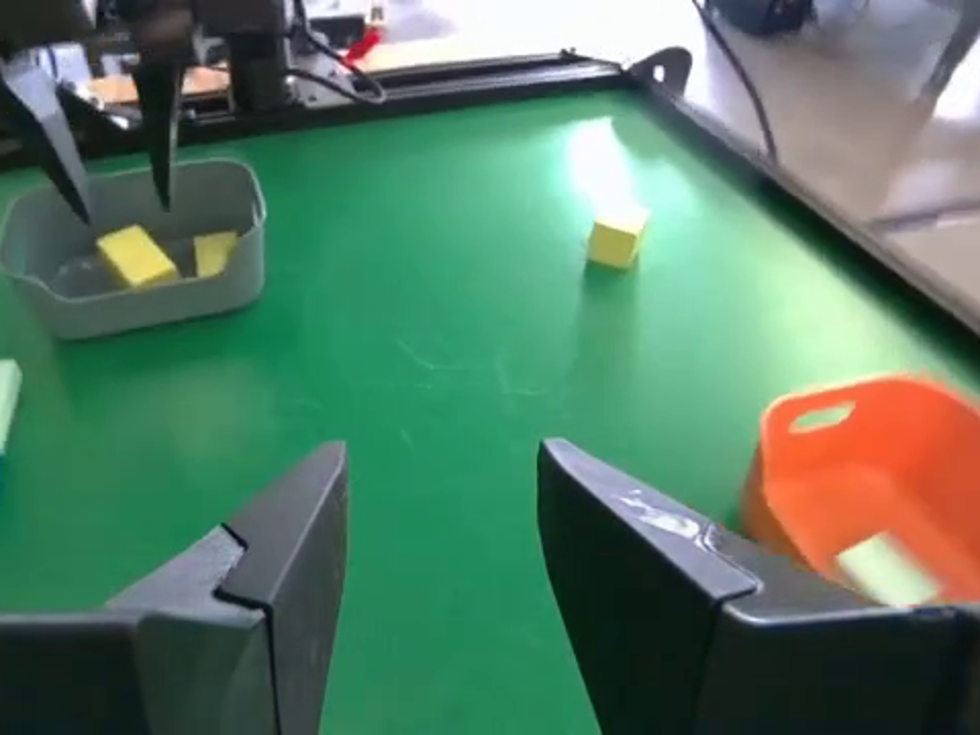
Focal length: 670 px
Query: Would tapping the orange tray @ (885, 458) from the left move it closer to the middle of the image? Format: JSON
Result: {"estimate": "no"}
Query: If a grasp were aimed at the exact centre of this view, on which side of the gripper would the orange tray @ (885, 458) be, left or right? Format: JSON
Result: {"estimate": "right"}
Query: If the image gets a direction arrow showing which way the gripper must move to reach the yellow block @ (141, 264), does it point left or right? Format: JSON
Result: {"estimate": "left"}
